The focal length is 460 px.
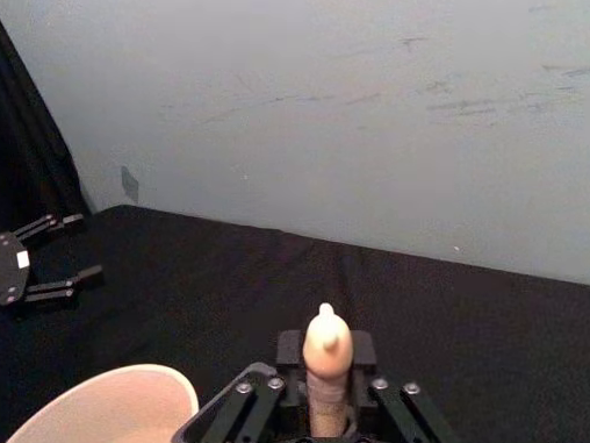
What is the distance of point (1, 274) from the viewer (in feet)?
1.24

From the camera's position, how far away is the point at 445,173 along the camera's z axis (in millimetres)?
425

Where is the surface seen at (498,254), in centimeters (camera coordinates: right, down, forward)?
(19.4, 3.1, 43.1)

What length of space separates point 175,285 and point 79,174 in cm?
55.0

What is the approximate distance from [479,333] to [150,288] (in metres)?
0.39

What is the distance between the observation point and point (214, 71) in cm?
55.3

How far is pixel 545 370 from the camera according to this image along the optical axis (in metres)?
0.33

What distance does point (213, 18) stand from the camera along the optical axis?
509 millimetres

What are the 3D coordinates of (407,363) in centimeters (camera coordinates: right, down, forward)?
(9.0, 11.3, 36.9)

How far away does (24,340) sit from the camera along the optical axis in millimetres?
548

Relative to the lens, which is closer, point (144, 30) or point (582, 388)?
point (582, 388)

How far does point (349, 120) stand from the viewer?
0.46m

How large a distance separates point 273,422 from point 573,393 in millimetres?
271

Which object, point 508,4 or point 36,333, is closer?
point 508,4

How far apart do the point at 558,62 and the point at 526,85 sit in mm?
27

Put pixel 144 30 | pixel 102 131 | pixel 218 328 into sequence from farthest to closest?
pixel 102 131 → pixel 144 30 → pixel 218 328

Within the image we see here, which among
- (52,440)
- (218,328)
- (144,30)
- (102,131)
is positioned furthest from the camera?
(102,131)

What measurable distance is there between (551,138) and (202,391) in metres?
0.36

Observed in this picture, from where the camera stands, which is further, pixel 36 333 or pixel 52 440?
pixel 36 333

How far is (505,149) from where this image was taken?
1.235 ft

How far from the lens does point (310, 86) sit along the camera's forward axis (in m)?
0.47

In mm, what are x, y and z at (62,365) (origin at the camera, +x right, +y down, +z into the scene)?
(-243, 150, 485)

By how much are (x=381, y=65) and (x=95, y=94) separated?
1.800ft
